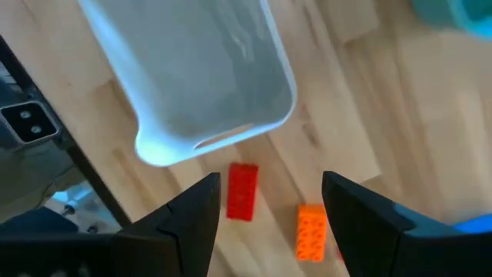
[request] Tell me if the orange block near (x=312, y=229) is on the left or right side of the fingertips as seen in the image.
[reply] Right.
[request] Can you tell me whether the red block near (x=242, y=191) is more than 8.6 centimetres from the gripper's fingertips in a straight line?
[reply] Yes.
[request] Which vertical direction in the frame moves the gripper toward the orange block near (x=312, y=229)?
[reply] Down.
